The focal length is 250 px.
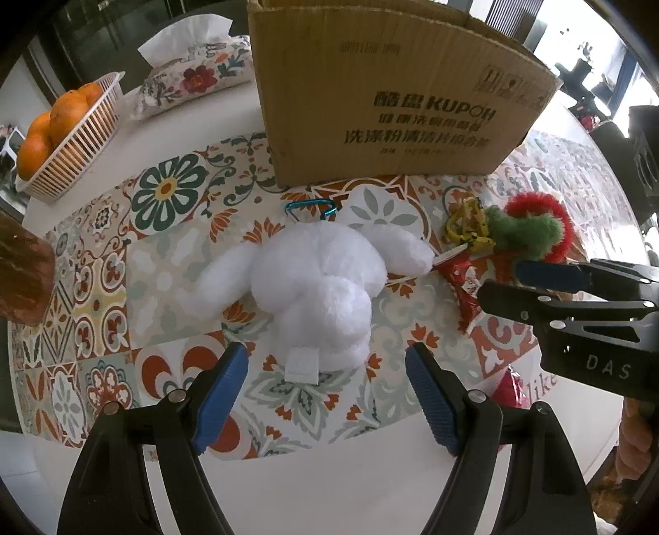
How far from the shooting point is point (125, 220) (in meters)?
0.195

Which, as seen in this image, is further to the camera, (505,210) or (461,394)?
(505,210)

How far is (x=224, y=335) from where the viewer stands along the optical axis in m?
0.171

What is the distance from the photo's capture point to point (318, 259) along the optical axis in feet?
0.429

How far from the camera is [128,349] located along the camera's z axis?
0.162m

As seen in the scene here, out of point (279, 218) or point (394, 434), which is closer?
point (394, 434)

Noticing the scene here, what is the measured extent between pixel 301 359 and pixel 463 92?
19.4 cm

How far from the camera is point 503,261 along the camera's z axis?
194 mm

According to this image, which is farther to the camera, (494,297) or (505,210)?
(505,210)

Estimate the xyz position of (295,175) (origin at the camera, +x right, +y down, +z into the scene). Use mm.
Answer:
(-25, -83, 188)

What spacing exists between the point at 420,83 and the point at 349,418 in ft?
0.739

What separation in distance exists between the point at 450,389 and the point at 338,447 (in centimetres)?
11.6

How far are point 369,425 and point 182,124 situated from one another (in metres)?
0.371

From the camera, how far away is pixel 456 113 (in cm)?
13.5

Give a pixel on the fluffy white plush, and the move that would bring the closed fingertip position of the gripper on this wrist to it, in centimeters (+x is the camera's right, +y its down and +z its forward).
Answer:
[317, 280], offset (-0.4, -3.4, -0.7)

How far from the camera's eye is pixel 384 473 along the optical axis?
0.146 m

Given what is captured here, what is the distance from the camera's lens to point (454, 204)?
0.211 m

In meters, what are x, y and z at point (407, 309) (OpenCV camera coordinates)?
(0.060, 0.022, 0.182)
